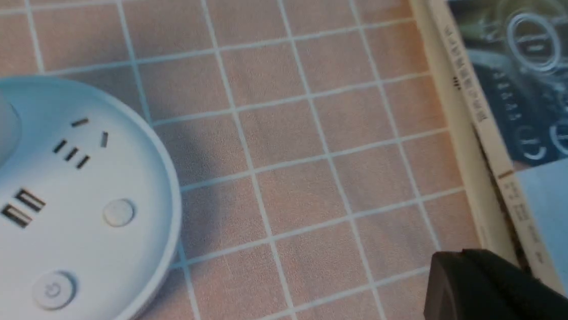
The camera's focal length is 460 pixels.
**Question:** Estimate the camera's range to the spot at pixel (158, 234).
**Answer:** It's roughly 0.194 meters from the lens.

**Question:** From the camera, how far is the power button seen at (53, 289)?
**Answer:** Looks like 0.177 meters.

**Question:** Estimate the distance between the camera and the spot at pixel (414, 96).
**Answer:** 0.270 meters.

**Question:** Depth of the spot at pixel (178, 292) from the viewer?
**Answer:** 0.217 meters from the camera.

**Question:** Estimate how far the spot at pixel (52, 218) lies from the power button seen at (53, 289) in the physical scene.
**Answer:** Somewhere around 0.028 meters.

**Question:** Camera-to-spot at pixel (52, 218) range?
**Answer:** The depth is 0.185 meters.

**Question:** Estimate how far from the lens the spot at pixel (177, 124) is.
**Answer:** Close to 0.238 meters.

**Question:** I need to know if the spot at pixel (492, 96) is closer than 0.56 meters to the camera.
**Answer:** yes

